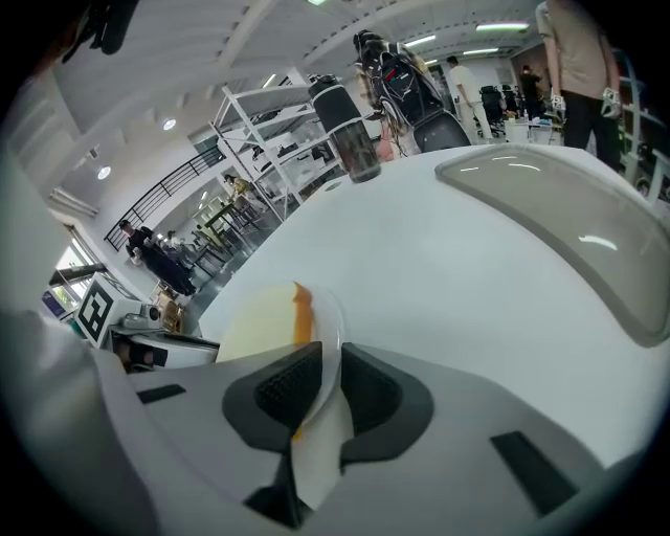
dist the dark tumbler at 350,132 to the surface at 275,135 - 2510 millimeters
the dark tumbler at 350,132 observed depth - 287 millimeters
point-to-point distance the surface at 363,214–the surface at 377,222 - 45 millimeters
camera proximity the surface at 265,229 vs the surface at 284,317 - the surface at 284,317
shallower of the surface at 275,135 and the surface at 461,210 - the surface at 461,210
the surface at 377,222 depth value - 220 millimeters
